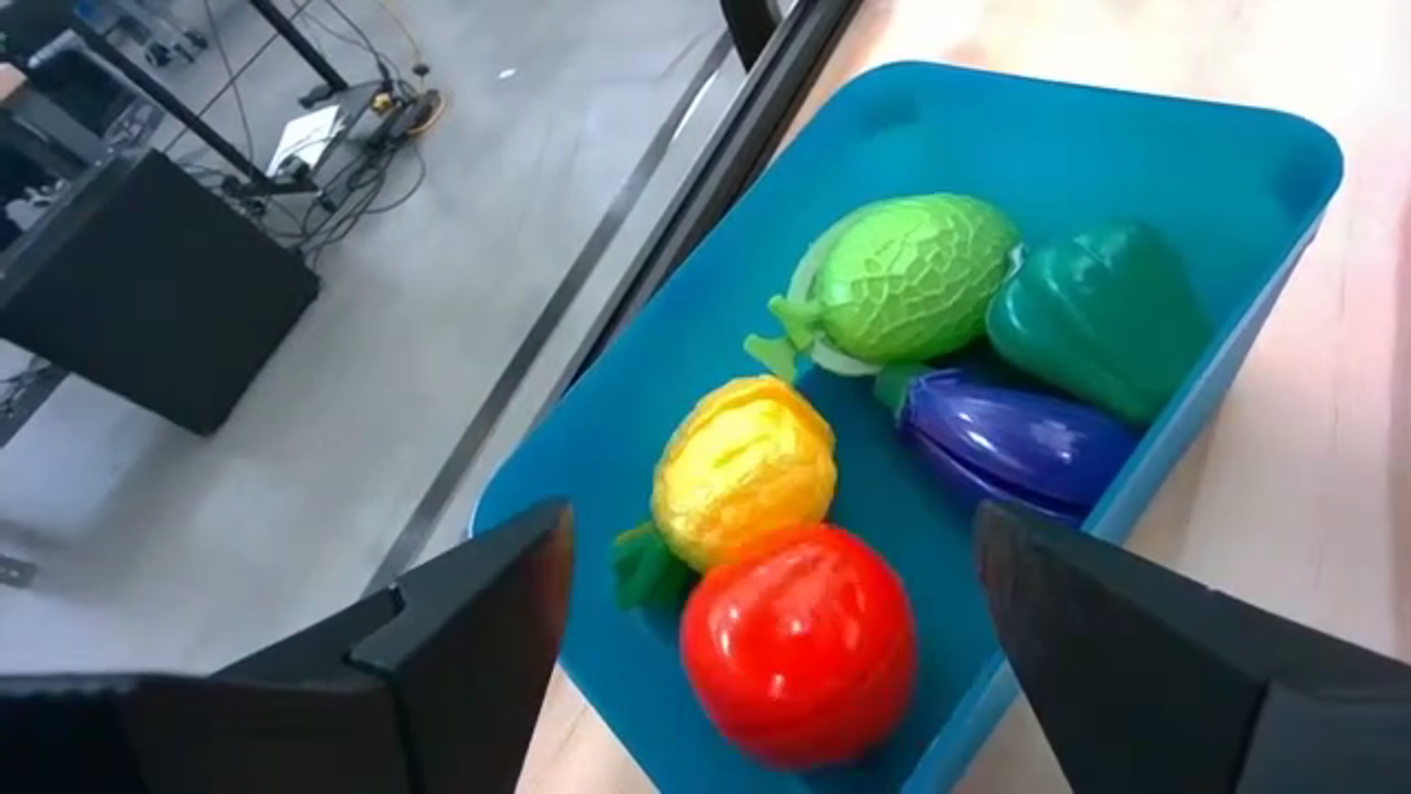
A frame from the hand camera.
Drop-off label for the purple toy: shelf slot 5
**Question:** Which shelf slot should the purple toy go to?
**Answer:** Shelf slot 5

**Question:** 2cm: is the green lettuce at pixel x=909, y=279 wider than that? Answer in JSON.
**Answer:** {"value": true}

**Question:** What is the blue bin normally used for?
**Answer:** Holding or storing things

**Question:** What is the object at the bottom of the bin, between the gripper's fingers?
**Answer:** A shiny red toy tomato

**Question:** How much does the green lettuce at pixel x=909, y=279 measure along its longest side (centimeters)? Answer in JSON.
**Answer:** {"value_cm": 6.9}

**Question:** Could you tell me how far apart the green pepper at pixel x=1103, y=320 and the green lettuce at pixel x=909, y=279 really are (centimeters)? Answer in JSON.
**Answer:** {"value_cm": 5.0}

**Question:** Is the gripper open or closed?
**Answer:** The gripper is open.

